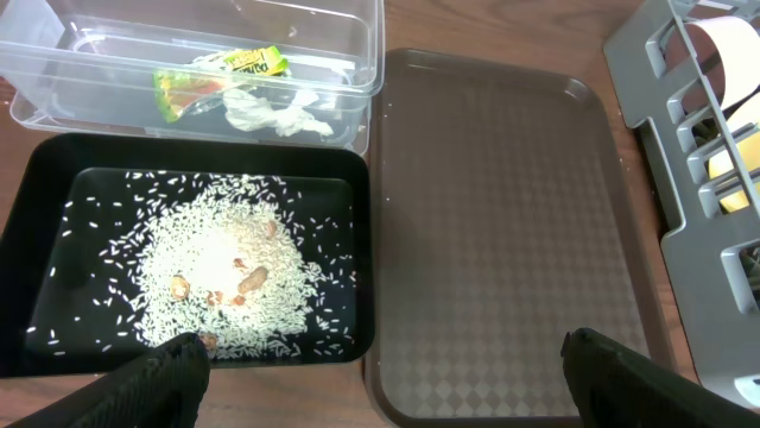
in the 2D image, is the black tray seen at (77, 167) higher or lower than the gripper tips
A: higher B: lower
A: higher
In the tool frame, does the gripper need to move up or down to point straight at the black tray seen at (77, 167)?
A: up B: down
B: down
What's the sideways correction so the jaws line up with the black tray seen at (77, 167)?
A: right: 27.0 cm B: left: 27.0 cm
B: left: 27.0 cm
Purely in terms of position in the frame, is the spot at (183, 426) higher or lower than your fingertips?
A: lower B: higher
A: lower
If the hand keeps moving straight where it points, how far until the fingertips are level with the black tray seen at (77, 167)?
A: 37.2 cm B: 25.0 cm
B: 25.0 cm
